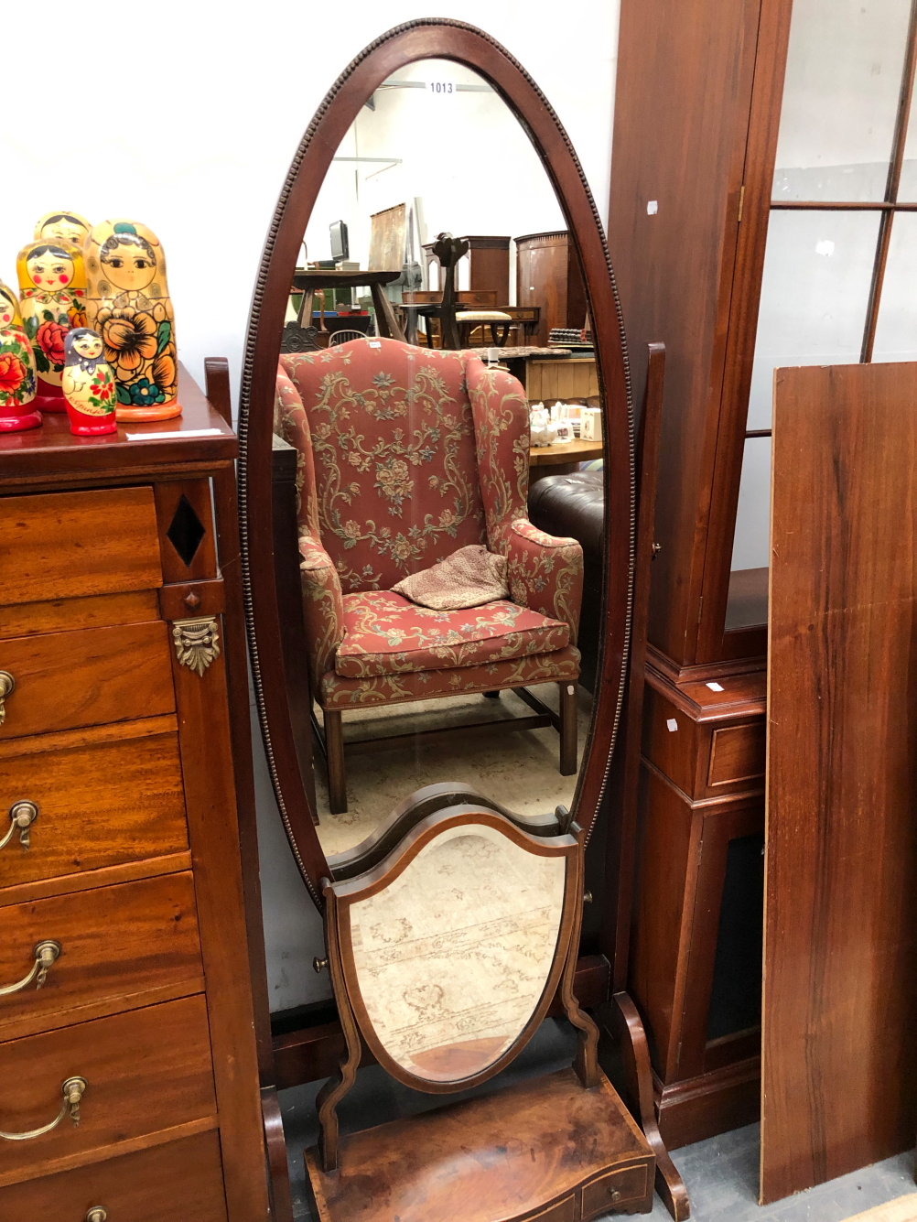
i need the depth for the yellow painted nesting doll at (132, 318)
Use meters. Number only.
1.55
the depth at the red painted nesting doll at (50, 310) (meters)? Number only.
1.60
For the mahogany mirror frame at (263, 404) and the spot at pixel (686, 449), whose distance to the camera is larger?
spot at pixel (686, 449)
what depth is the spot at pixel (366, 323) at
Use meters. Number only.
1.81
